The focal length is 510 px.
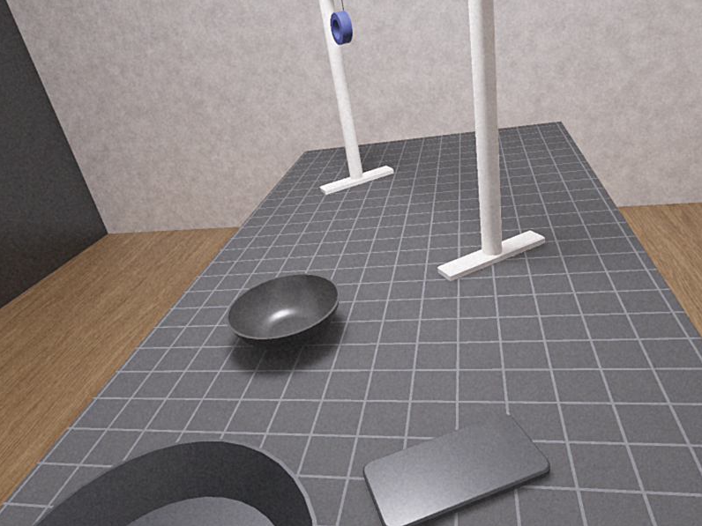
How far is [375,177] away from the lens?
1083 millimetres

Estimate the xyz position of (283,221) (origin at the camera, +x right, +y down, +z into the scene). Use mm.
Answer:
(-129, -79, 966)

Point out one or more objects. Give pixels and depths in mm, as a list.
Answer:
- bowl (284, 311): 669 mm
- phone (453, 472): 411 mm

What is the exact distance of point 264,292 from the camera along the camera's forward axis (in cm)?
67.0

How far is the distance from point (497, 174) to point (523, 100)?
2214mm

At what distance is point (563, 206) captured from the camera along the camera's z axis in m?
0.819

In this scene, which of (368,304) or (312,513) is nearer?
(312,513)

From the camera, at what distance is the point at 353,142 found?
1.034m

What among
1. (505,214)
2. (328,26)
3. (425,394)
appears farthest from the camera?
(328,26)

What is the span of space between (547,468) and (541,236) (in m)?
0.394

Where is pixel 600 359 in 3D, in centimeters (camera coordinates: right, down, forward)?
(24.8, 9.6, 50.6)

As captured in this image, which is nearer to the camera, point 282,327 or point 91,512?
point 91,512

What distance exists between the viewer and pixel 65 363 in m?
2.334

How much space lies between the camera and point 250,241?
90.8cm

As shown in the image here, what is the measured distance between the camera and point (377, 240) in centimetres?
82.4

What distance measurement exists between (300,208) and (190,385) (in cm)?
50.6

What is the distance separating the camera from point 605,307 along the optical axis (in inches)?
22.64

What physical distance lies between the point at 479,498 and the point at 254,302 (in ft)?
1.230
